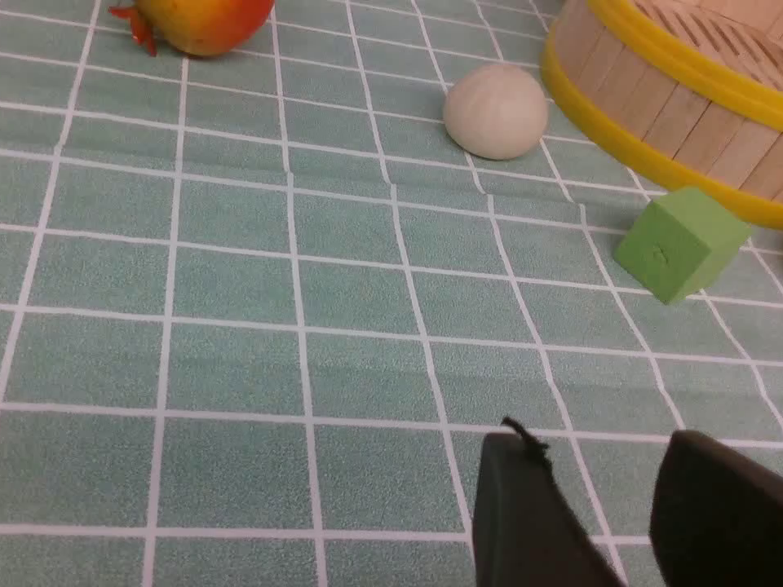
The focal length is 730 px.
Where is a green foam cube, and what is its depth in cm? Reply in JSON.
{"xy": [679, 242], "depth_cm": 31.3}
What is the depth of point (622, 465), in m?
0.259
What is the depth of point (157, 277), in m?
0.269
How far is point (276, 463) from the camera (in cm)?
22.8
